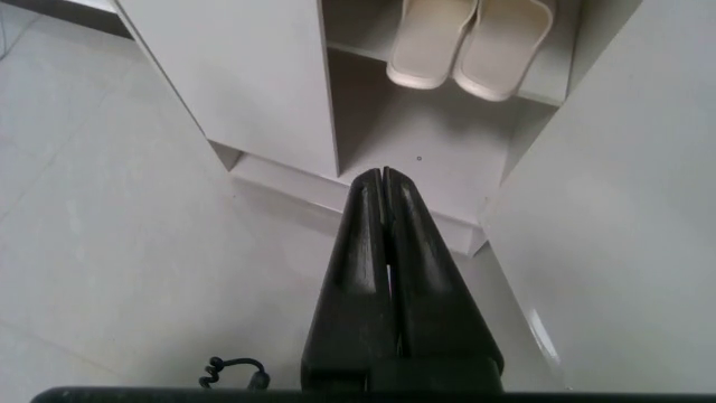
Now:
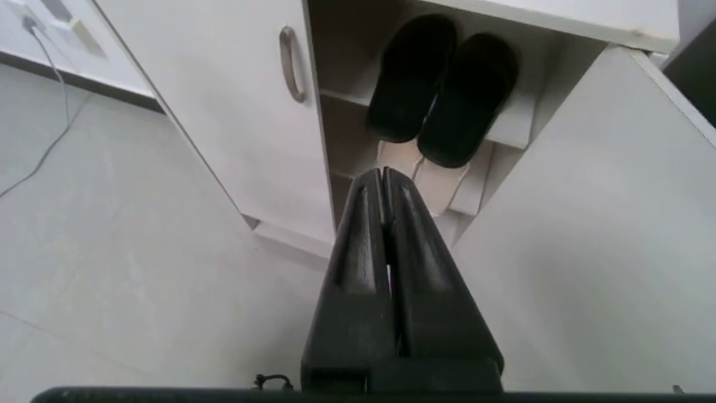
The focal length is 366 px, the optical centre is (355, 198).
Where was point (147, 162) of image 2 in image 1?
[104, 96]
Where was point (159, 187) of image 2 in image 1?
[117, 125]
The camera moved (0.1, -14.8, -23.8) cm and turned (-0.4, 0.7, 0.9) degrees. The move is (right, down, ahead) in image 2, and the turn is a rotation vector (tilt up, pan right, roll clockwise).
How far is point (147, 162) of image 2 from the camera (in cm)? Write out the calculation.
Match in image 1: (104, 96)
Lens distortion: small
With the camera's turn undone = (104, 96) rotated by (0.4, -0.7, -0.9) degrees = (95, 96)
Disparity in y = 96 - 162 = -66 px
Pixels from centre = 96 - 198 = -102 px
Depth = (focal length · move down - pixels from centre · move ahead) / disparity = (366 · (-14.8) - (-102) · (-23.8)) / (-66) = (-5416.8 - 2427.6) / (-66) = -7844.4 / (-66) = 118.9 cm
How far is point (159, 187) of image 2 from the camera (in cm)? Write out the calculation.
Match in image 1: (117, 125)
Lens distortion: small
With the camera's turn undone = (117, 125) rotated by (0.4, -0.7, -0.9) degrees = (109, 126)
Disparity in y = 126 - 187 = -61 px
Pixels from centre = 126 - 198 = -72 px
Depth = (focal length · move down - pixels from centre · move ahead) / disparity = (366 · (-14.8) - (-72) · (-23.8)) / (-61) = (-5416.8 - 1713.6) / (-61) = -7130.4 / (-61) = 116.9 cm
